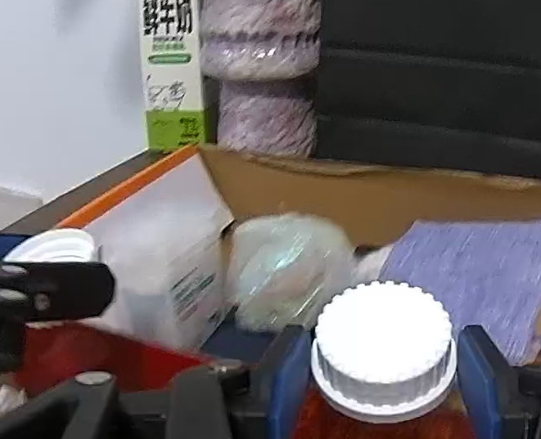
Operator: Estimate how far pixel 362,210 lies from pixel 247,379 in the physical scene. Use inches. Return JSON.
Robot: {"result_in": 13.3}
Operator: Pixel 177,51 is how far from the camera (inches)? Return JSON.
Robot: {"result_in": 25.3}
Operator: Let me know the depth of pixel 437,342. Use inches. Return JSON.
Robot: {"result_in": 5.5}
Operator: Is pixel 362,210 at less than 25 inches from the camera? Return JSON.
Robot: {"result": true}
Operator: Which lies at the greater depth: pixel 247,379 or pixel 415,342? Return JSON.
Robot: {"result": "pixel 415,342"}
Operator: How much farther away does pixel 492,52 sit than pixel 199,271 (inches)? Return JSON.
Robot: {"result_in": 5.9}
